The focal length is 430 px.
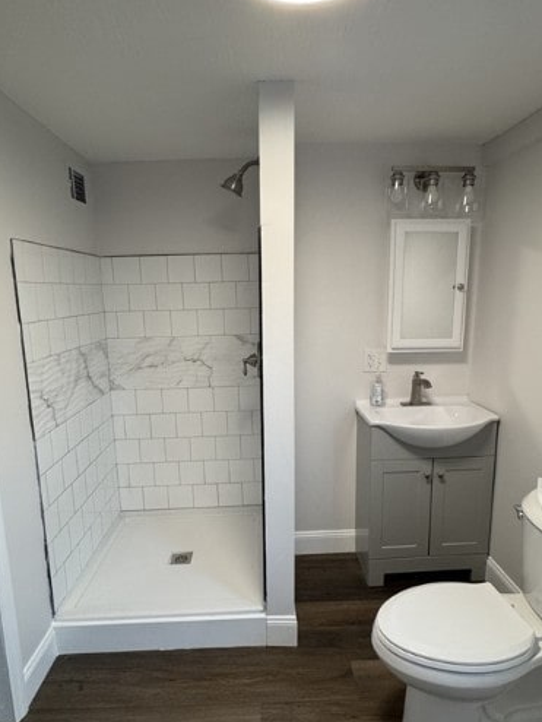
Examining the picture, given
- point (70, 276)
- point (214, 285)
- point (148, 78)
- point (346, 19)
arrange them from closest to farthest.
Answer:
point (346, 19)
point (148, 78)
point (70, 276)
point (214, 285)

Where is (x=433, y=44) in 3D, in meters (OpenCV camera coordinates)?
(0.48, -0.93, 1.30)

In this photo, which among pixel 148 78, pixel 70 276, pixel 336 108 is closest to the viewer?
pixel 148 78

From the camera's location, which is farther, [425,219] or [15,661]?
[425,219]

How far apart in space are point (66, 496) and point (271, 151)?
66.8 inches

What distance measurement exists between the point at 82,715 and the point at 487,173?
2.96 m

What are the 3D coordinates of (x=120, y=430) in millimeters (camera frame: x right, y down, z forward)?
(-918, 432, 2624)

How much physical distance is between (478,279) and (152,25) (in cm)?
185

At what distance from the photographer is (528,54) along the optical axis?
1360 millimetres

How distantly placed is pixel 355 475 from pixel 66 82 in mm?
2195

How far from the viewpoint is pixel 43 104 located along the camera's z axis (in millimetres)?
1680

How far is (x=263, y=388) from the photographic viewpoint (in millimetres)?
1641

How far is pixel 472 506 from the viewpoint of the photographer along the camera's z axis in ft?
6.95

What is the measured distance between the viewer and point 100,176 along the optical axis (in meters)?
2.41

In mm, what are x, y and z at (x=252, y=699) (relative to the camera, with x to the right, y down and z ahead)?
(-70, 1263, 1561)

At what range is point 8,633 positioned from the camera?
4.79 ft

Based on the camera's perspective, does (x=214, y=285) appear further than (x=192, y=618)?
Yes

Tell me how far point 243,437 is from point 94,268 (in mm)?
1300

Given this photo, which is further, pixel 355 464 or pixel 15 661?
pixel 355 464

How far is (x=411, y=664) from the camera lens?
1.21 meters

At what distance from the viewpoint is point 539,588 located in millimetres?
1377

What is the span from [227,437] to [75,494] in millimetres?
918

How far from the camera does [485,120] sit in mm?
1915
